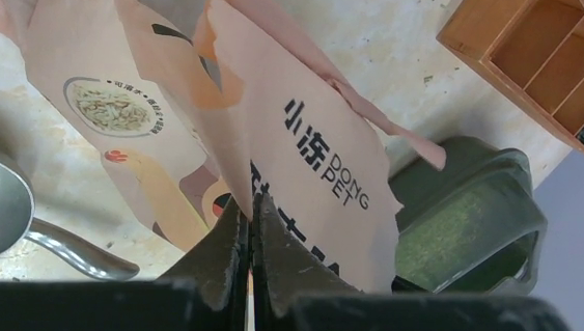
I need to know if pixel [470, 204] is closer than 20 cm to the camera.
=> No.
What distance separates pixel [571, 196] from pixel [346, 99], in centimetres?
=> 70.7 cm.
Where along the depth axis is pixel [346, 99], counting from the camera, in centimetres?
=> 19.9 cm.
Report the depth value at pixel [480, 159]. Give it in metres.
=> 0.454 m.
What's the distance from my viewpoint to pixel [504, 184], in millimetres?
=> 450 mm.
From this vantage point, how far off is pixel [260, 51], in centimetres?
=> 15.7 cm.
